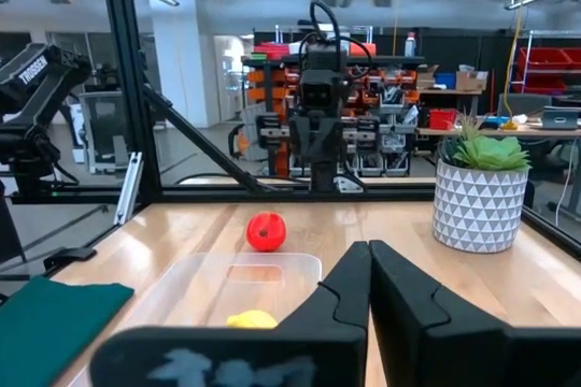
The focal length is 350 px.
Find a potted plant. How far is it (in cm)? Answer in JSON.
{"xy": [483, 166], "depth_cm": 47.9}
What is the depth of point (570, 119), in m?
2.245
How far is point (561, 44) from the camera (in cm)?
376.1
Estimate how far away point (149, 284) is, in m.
0.432
